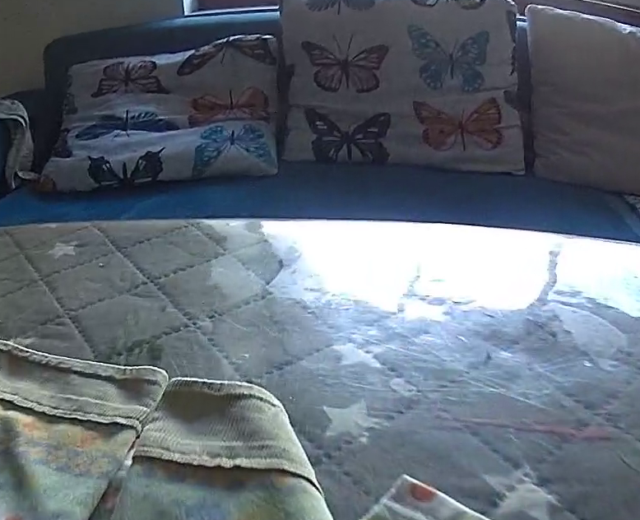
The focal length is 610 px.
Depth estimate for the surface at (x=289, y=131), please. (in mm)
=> 1563 millimeters
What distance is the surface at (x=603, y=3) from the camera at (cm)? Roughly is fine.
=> 185 centimeters
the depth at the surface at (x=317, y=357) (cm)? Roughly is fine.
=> 27 centimeters
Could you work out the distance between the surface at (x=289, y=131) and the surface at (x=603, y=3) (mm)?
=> 1258 millimeters
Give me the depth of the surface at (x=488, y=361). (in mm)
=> 266 millimeters
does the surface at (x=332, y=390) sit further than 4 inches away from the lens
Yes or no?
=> yes
